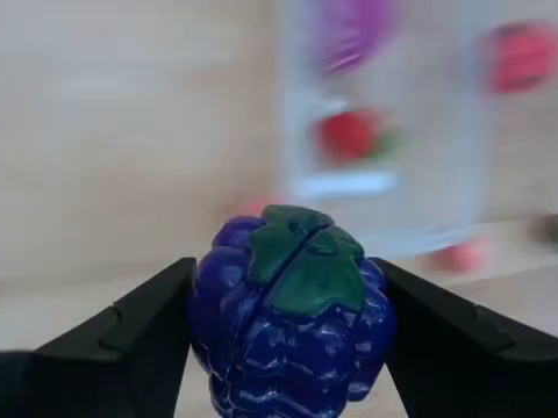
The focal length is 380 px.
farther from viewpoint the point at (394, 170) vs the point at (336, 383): the point at (394, 170)
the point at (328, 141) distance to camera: 234 mm
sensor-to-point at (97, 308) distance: 199 mm
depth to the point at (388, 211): 276 mm
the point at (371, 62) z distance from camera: 257 mm
